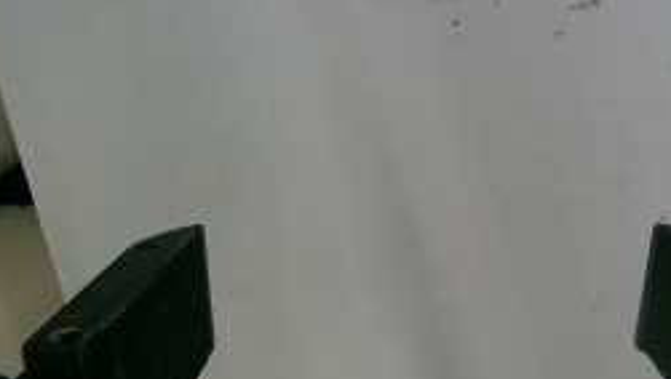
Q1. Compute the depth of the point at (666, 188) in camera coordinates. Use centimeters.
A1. 22.1

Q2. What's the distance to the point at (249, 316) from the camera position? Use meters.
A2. 0.231

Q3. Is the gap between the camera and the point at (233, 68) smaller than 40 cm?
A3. Yes

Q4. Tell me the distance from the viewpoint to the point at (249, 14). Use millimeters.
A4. 246

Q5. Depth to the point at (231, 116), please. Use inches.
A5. 9.5

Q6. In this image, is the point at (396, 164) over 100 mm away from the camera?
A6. Yes

